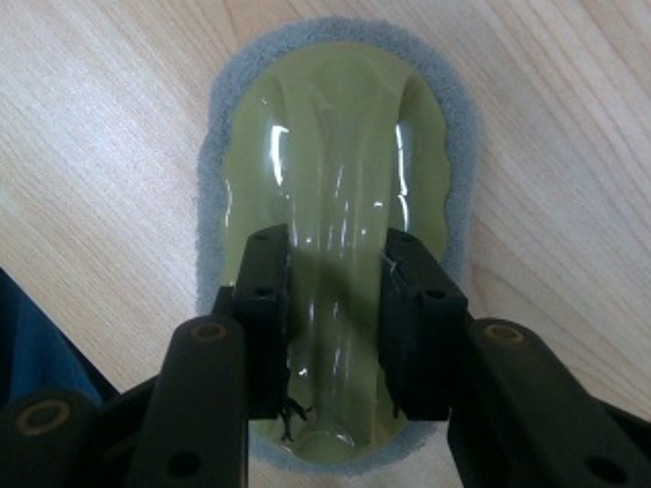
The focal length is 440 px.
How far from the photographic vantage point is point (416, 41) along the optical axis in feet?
0.463

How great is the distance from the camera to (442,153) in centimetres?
11.5

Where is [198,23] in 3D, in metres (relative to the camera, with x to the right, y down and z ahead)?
(-0.041, -0.071, 0.138)

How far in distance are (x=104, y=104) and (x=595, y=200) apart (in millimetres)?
164

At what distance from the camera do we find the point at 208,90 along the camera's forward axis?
0.463ft

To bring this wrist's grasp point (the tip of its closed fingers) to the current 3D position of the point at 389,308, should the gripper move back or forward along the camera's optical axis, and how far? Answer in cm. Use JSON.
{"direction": "back", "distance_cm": 2.5}

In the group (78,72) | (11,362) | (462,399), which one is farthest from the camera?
(11,362)

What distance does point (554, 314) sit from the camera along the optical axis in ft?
0.516

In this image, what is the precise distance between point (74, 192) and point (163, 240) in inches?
1.38

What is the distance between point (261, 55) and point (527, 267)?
0.112 meters

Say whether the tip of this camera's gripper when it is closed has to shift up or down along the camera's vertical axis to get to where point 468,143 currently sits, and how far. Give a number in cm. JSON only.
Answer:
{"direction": "up", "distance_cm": 3.9}

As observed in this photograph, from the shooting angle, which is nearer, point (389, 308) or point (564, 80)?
point (389, 308)

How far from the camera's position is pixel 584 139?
148mm

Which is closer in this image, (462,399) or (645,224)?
(462,399)

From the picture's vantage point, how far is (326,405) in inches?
3.64

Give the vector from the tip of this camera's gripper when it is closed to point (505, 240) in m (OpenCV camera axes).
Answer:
(0.061, -0.007, 0.040)

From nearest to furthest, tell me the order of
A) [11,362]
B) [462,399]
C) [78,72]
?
1. [462,399]
2. [78,72]
3. [11,362]

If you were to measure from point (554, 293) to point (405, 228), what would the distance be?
74mm

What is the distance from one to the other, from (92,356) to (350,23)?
143 millimetres

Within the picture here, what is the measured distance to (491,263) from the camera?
154 mm

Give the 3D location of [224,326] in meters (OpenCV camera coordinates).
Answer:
(-0.017, 0.014, 0.073)

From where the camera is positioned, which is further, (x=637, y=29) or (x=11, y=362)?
(x=11, y=362)

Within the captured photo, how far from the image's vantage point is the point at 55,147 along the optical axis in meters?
0.142

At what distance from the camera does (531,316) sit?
15.7 centimetres

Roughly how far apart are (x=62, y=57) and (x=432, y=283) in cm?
13.8

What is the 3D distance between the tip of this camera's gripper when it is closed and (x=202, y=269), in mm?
56

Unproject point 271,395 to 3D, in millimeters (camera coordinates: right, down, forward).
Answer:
(-10, 27, 79)
